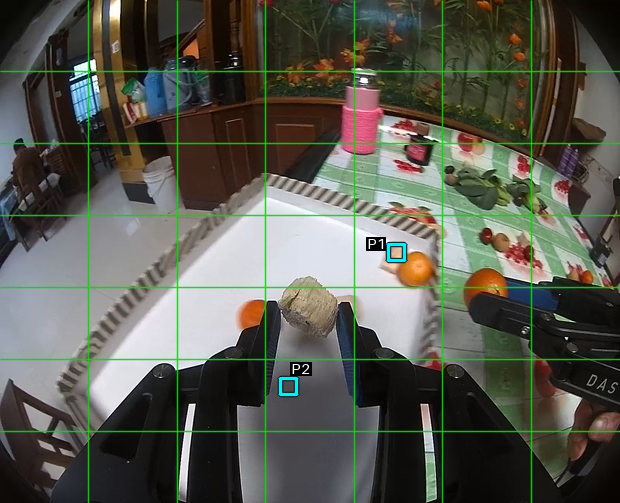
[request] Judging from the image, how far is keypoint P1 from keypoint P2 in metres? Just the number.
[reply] 0.159
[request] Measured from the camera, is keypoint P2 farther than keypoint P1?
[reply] No.
